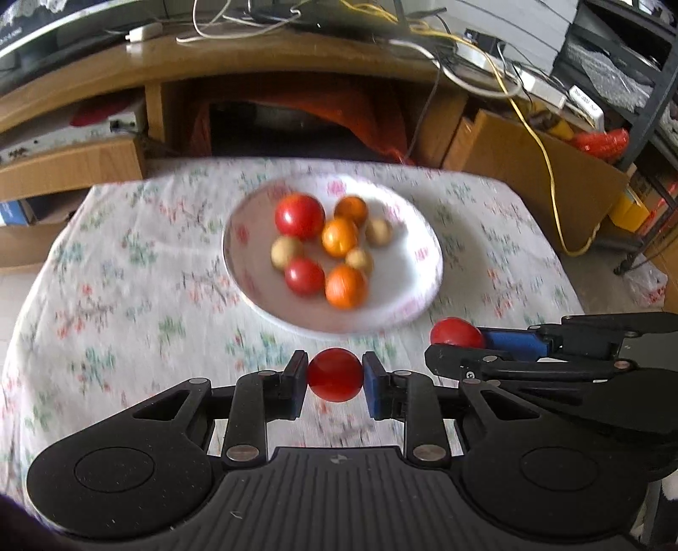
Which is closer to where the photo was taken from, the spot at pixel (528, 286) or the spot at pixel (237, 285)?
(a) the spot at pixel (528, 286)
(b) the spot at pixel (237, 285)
(b) the spot at pixel (237, 285)
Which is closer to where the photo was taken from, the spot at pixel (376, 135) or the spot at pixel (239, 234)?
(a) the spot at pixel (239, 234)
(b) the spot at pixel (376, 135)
(a) the spot at pixel (239, 234)
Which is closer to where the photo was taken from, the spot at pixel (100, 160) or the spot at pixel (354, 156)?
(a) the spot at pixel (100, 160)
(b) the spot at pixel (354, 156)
(a) the spot at pixel (100, 160)
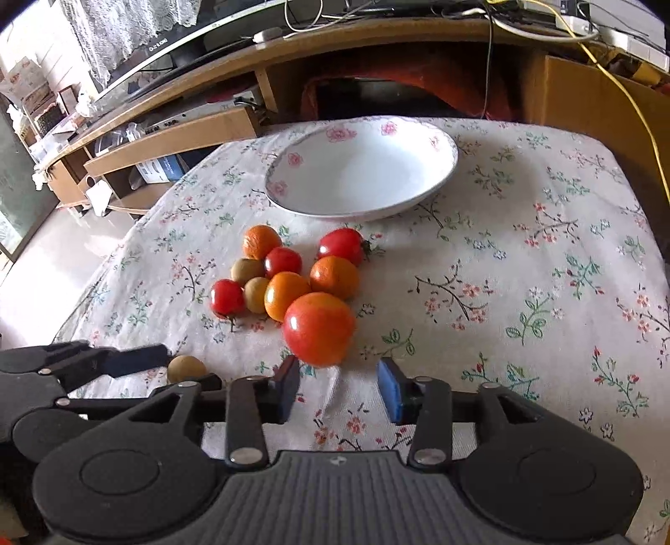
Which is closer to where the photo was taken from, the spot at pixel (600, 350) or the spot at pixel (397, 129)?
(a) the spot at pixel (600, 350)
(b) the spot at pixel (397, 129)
(a) the spot at pixel (600, 350)
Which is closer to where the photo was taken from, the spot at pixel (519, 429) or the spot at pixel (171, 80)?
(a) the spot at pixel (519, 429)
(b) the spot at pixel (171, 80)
(a) the spot at pixel (519, 429)
